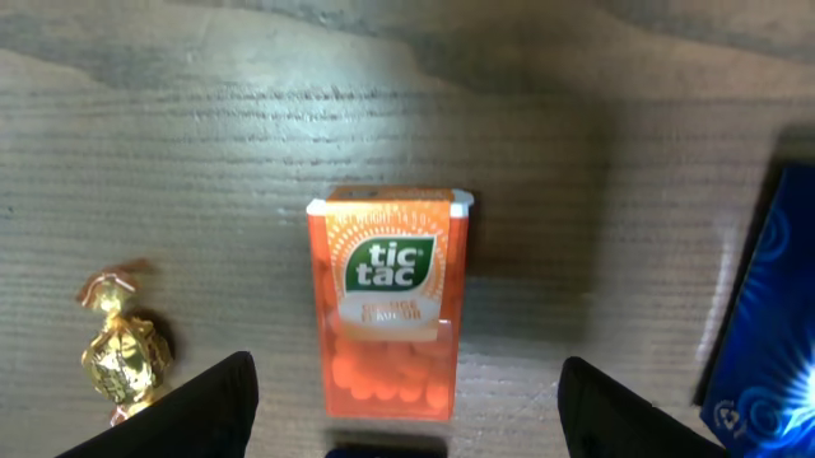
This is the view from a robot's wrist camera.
Pick whichever of the orange mint box at 386,229 and the gold-wrapped candy at 125,356 is closer to the fingertips.
the orange mint box
